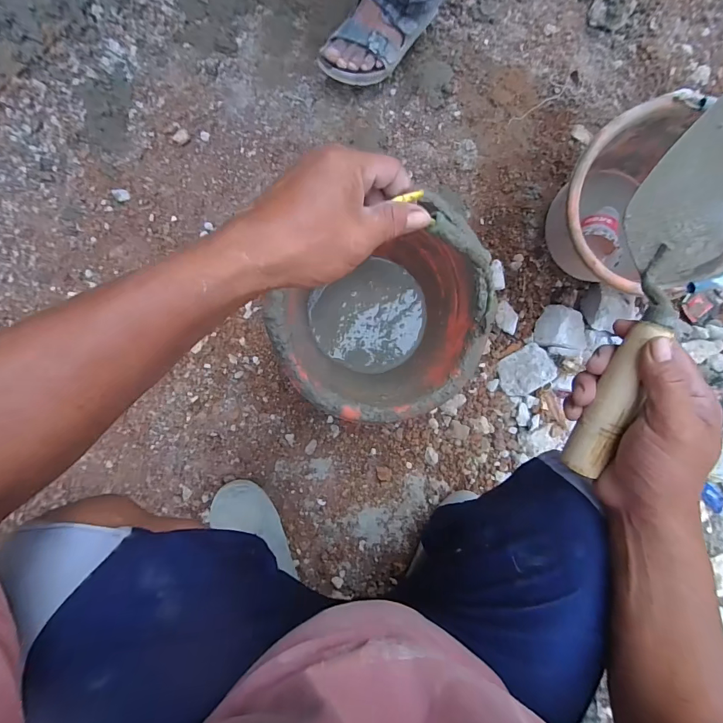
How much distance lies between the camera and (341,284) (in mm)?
643

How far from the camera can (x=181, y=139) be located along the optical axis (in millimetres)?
689

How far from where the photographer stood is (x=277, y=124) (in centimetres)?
69.2

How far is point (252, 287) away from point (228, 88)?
2.154ft

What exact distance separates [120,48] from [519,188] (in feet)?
2.518

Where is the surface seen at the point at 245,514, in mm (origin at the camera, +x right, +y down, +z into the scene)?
(-174, 235, 599)

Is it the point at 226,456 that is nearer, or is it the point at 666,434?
the point at 666,434

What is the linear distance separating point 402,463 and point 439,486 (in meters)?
0.082

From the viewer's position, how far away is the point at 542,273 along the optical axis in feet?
2.245

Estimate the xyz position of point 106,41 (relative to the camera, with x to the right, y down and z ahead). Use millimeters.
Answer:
(-454, -575, 731)

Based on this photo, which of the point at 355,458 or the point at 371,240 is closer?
the point at 371,240

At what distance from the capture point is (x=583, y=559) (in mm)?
300

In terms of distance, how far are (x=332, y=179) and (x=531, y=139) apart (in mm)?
629

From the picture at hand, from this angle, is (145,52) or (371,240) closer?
(371,240)

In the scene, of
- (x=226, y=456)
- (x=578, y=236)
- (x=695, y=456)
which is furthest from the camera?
(x=226, y=456)

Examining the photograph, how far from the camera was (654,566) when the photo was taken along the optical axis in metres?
0.255

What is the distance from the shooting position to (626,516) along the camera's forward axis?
0.265m

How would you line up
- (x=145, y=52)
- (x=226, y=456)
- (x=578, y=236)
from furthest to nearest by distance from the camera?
(x=145, y=52)
(x=226, y=456)
(x=578, y=236)

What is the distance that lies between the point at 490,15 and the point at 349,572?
3.427ft

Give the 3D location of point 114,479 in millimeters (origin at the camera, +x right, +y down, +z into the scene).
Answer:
(-402, 197, 663)

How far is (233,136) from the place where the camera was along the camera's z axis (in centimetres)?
69.3

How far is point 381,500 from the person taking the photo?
0.673 m

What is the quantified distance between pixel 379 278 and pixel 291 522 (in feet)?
1.441
